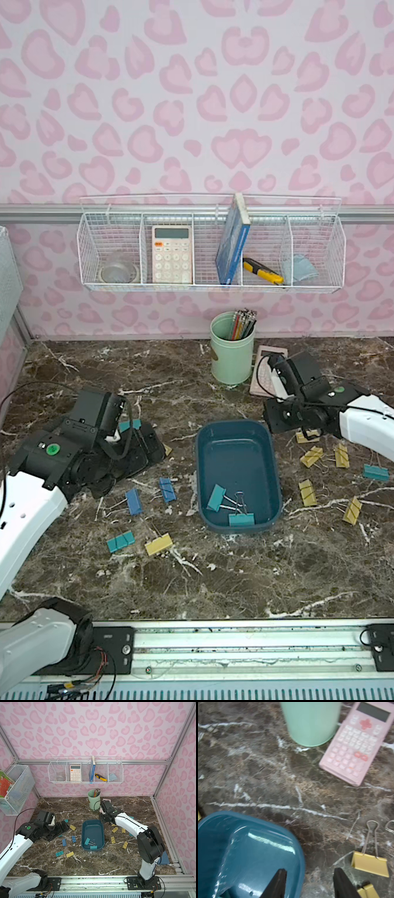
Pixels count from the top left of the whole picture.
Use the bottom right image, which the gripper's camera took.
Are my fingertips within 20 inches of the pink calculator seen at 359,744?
yep
